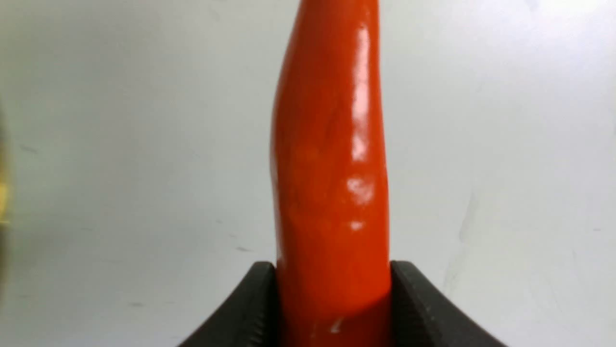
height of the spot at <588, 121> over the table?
about 0.000 metres
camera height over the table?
about 0.142 metres
